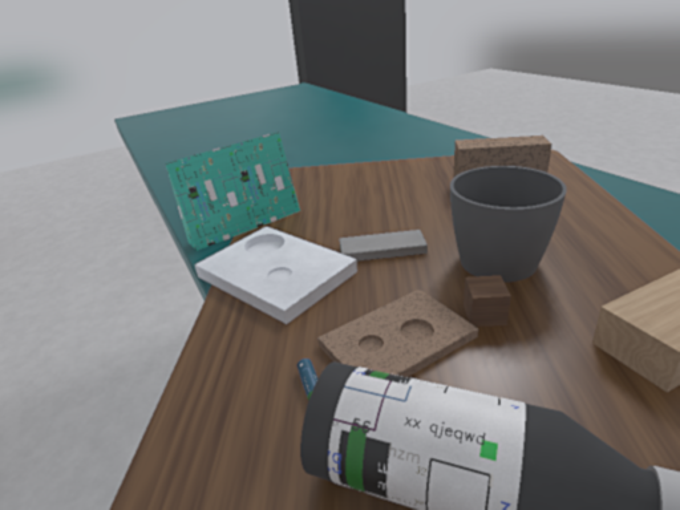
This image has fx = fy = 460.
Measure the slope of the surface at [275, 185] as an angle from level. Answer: About 76°
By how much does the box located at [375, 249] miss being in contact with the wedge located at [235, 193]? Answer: About 103 millimetres
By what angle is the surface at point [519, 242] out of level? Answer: About 81°
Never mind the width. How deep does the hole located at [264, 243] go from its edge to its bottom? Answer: About 9 millimetres
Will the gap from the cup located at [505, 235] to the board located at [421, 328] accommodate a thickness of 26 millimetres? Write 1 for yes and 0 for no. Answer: 1
